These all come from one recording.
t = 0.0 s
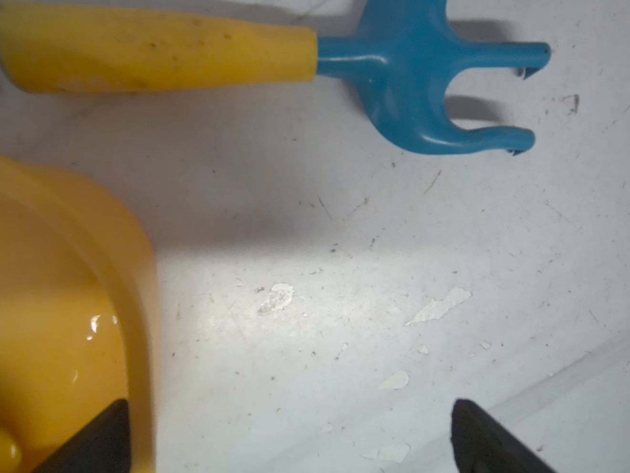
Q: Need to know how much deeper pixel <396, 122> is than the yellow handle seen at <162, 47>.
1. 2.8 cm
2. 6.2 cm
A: 1. 2.8 cm
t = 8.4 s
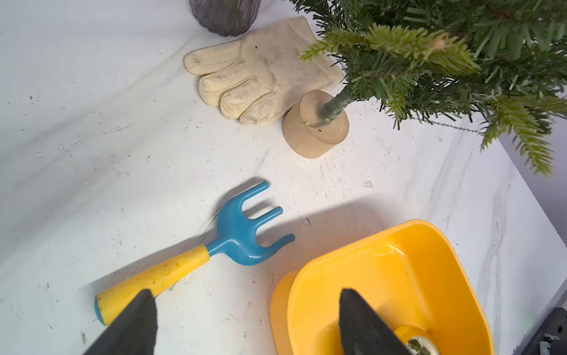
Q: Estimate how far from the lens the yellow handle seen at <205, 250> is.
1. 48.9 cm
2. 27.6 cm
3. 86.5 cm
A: 2. 27.6 cm
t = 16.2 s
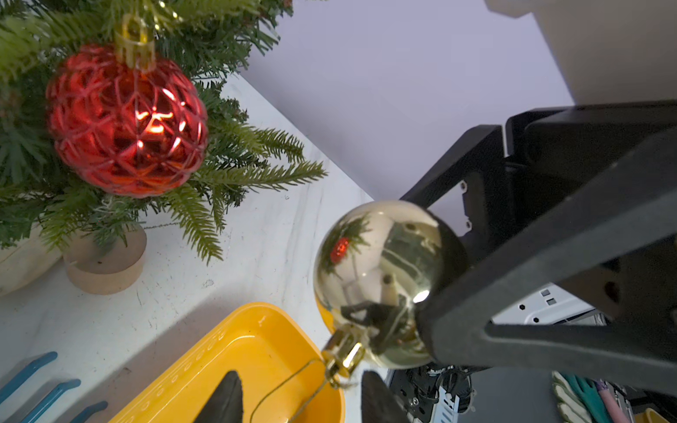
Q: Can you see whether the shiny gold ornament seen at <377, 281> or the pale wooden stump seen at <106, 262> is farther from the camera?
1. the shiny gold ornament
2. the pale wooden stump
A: 2. the pale wooden stump
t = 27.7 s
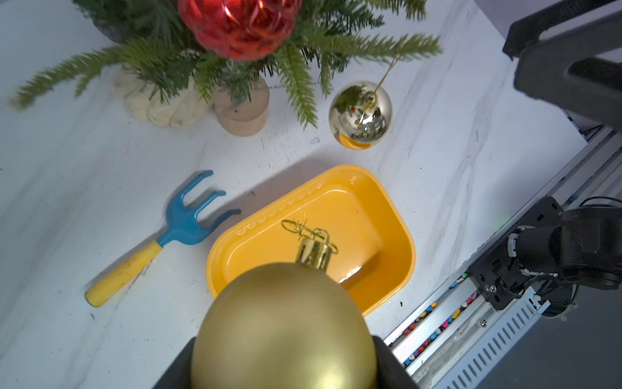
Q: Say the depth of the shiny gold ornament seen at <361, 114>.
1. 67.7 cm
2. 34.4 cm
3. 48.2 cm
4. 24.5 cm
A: 4. 24.5 cm
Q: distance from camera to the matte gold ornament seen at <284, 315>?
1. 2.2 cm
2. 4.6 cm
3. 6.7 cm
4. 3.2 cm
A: 3. 6.7 cm
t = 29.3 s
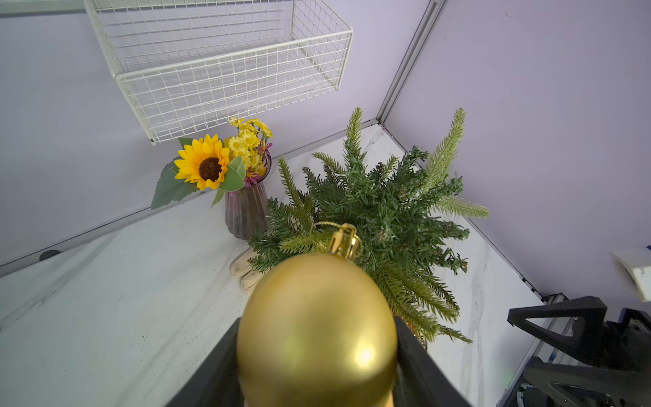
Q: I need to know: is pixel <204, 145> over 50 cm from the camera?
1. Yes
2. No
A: 2. No
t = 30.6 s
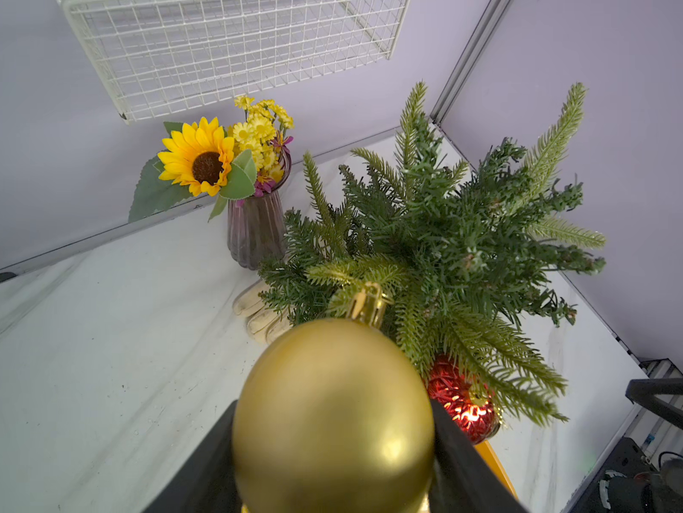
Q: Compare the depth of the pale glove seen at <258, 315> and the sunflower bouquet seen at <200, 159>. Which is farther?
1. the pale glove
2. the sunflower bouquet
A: 1. the pale glove
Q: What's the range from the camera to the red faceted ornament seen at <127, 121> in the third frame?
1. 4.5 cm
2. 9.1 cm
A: 2. 9.1 cm
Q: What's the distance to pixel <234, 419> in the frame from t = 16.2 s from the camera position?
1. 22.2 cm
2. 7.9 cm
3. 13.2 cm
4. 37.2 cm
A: 2. 7.9 cm
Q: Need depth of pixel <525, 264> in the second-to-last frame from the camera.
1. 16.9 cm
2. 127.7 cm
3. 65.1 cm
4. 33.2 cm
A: 3. 65.1 cm
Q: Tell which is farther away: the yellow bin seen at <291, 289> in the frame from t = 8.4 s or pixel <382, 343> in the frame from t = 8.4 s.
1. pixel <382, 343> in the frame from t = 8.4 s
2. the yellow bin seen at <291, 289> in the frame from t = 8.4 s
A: 2. the yellow bin seen at <291, 289> in the frame from t = 8.4 s
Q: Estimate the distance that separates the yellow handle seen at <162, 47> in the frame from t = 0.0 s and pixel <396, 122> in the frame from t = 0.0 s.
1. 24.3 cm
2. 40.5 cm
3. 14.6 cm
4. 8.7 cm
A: 4. 8.7 cm
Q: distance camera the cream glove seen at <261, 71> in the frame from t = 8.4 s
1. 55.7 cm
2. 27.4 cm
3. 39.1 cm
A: 3. 39.1 cm
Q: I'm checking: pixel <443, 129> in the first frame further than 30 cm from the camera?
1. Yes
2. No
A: 2. No
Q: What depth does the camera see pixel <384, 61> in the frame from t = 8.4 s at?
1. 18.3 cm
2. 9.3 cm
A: 1. 18.3 cm
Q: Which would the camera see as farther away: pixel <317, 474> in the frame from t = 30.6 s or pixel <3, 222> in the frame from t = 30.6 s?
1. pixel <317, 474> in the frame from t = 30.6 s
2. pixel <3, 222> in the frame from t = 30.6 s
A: 2. pixel <3, 222> in the frame from t = 30.6 s
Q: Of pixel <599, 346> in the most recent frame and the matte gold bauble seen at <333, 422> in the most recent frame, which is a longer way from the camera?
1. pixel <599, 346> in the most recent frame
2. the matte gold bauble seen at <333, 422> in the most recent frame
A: 1. pixel <599, 346> in the most recent frame
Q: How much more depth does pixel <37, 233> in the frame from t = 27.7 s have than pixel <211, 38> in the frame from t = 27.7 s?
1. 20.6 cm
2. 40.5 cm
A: 1. 20.6 cm
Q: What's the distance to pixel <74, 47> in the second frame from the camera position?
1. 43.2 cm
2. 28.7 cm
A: 2. 28.7 cm
